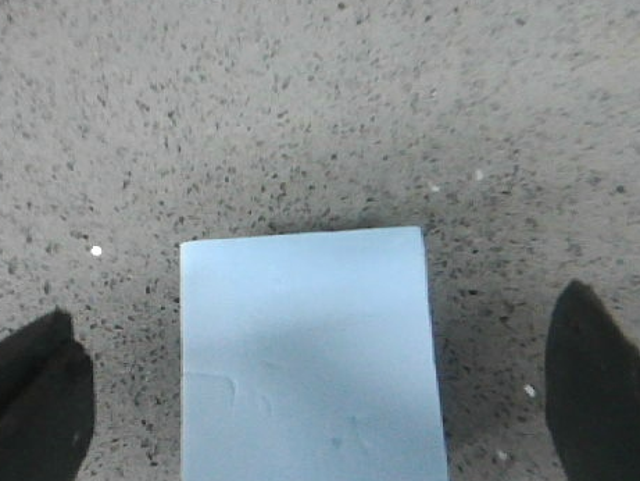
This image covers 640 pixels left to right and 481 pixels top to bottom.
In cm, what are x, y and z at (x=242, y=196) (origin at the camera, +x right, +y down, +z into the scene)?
(-2.6, -1.5, 23.2)

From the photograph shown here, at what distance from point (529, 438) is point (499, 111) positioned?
0.11 meters

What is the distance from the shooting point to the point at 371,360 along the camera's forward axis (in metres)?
0.16

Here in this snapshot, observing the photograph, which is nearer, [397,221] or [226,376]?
[226,376]

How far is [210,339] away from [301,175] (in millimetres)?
85

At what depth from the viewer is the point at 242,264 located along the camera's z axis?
167 millimetres

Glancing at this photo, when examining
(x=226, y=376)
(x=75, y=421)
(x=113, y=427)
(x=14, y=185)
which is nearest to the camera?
(x=75, y=421)

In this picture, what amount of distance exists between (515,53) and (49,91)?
0.17 m

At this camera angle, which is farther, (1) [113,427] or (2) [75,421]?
(1) [113,427]

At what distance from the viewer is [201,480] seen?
0.15 metres

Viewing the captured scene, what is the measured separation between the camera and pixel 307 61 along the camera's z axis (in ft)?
0.80

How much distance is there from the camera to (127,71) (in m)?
0.25

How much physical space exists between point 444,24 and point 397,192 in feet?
0.22

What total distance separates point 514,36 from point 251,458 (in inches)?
6.70

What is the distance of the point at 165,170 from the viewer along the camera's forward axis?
0.24 metres

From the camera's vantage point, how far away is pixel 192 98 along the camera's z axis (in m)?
0.24

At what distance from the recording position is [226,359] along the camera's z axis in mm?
161

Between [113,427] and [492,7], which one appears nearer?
[113,427]

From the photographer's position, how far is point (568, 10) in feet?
0.79

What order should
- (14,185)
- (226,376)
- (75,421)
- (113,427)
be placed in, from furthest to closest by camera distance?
(14,185) → (113,427) → (226,376) → (75,421)

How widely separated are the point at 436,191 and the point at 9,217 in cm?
14.6

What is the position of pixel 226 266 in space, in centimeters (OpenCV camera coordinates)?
(-2.3, 0.6, 16.7)

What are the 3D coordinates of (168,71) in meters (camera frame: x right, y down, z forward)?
(-0.054, -0.061, 0.245)
